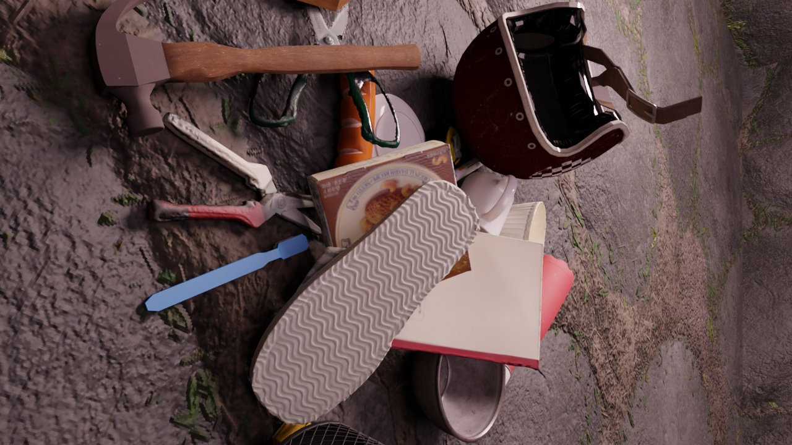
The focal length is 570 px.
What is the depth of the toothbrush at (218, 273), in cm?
50.6
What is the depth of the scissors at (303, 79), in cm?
57.6
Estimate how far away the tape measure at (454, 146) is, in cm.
75.0
